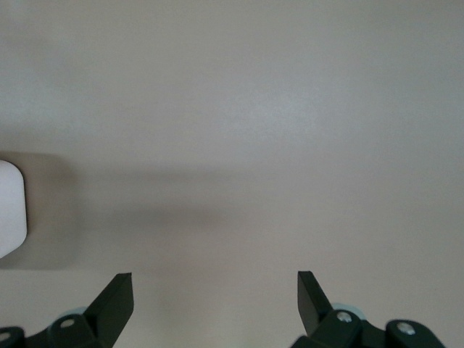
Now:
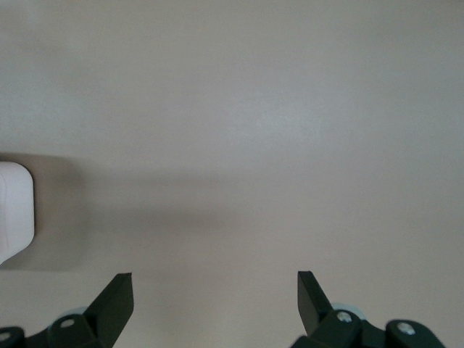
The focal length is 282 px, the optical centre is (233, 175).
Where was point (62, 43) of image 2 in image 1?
[48, 37]
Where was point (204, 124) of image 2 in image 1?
[196, 117]
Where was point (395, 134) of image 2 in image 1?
[392, 123]
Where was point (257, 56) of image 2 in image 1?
[249, 46]
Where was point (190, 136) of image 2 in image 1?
[182, 130]
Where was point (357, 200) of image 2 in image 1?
[354, 191]
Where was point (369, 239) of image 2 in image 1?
[367, 231]
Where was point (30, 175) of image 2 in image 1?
[20, 173]
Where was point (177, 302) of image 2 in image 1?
[173, 298]
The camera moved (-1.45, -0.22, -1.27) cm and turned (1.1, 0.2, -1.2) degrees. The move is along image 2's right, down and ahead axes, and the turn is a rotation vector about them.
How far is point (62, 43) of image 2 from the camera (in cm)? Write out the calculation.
Same point in image 1: (48, 37)
Lens distortion: small
Without the rotation = (48, 37) rotated by (-1.1, -0.2, 1.2) degrees = (51, 40)
Shift in x = 51 - 62 = -11 px
Pixels from centre = 51 - 233 = -182 px
Depth = (focal length * move right - pixels from centre * move ahead) / shift = (282 * (-1.45) - (-182) * (-1.27)) / (-11) = (-408.9 - 231.14) / (-11) = -640.04 / (-11) = 58.2 cm
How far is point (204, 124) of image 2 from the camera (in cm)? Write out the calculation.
Same point in image 1: (196, 117)
Lens distortion: small
Without the rotation = (196, 117) rotated by (-1.1, -0.2, 1.2) degrees = (196, 122)
Shift in x = 196 - 204 = -8 px, too small to triangulate
Estimated depth ~ 59.1 cm
